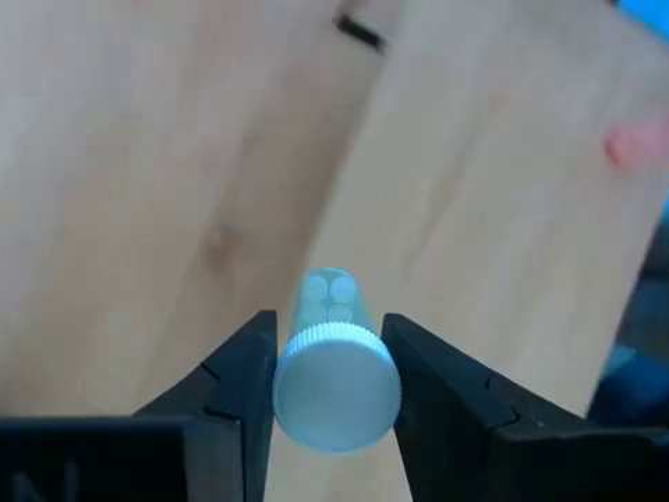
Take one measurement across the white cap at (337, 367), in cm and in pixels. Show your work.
Physical span ≈ 2.6 cm
Edge pixels: (337, 322), (337, 452)
Apparent span = 452 - 322 = 130 px
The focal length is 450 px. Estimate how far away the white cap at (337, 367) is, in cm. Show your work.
Depth = focal length × physical span / apparent span = 450 × 2.6 / 130 = 9.0 cm
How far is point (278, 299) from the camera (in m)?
0.362
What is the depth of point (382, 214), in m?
0.220
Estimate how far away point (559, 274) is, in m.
0.252
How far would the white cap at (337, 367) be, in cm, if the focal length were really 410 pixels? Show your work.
Depth = focal length × physical span / apparent span = 410 × 2.6 / 130 = 8.2 cm
